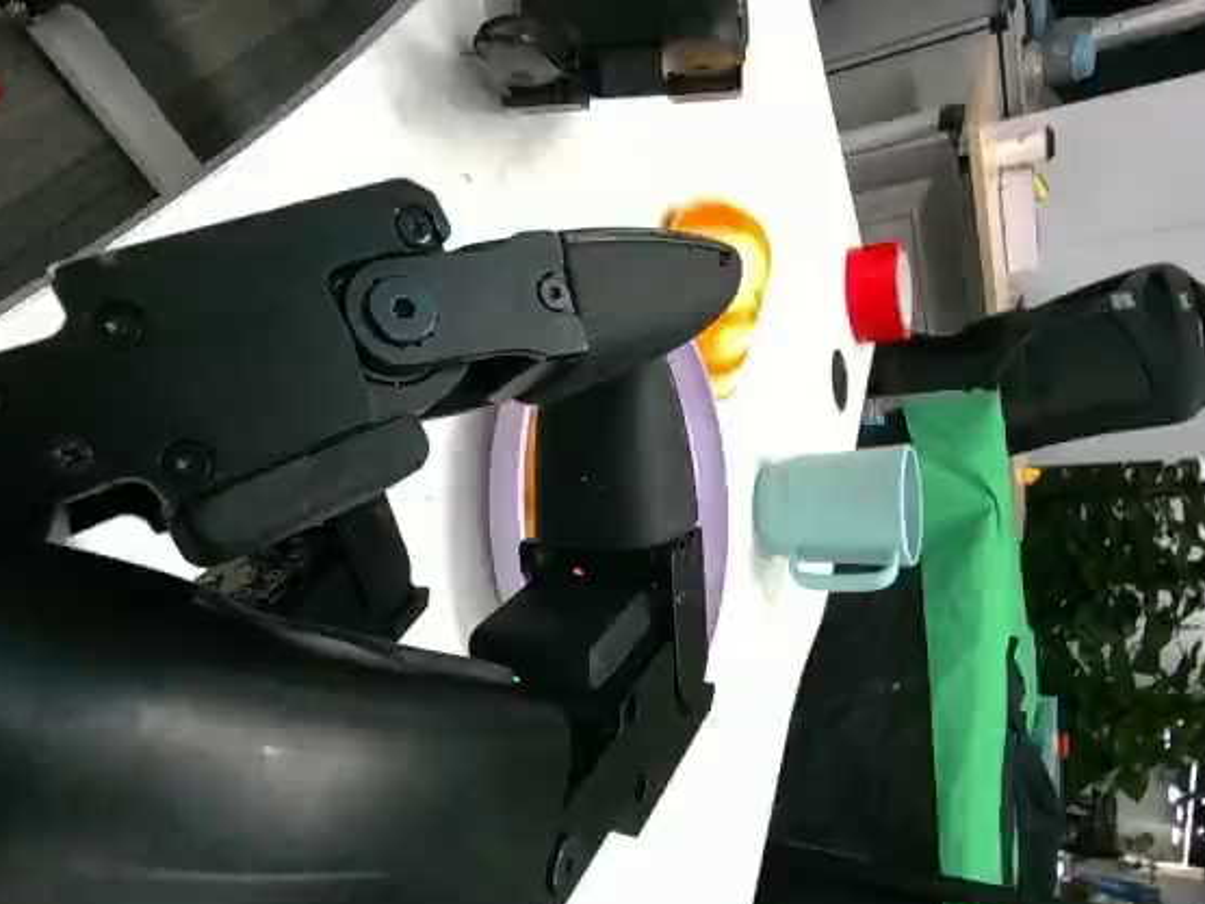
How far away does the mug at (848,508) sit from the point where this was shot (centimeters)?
about 53.0 centimeters
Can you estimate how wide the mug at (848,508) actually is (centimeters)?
about 11.1 centimeters
